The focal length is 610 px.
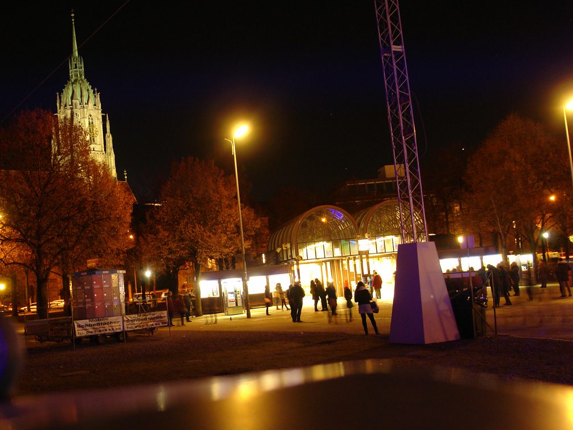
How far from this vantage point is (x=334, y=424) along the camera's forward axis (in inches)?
279

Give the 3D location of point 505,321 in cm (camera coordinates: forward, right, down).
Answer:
(1979, 659, 325)

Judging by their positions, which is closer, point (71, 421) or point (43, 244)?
point (71, 421)

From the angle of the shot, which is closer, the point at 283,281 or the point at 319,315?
the point at 319,315

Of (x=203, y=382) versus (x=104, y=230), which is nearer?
(x=203, y=382)

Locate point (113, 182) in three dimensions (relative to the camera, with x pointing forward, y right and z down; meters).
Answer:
(42.93, -12.57, -2.31)

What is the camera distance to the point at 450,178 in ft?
221

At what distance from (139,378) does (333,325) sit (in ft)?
37.6

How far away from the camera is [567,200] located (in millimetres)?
47177

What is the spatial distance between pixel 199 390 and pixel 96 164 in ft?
101

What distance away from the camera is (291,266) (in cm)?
3797

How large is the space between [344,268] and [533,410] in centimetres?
3648

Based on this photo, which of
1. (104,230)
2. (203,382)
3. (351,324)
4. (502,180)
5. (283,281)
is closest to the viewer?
(203,382)

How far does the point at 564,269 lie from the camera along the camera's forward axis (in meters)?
28.1

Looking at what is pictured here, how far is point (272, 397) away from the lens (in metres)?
8.83

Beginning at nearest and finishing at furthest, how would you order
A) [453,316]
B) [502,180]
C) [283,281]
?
1. [453,316]
2. [283,281]
3. [502,180]

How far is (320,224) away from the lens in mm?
44663

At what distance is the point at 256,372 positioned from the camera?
466 inches

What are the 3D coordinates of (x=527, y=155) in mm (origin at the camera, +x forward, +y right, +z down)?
(47603, 17567, -4405)

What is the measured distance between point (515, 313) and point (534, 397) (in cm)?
1449

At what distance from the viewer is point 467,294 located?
1619 centimetres

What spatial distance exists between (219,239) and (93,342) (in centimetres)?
2267

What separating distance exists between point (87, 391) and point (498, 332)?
11044mm
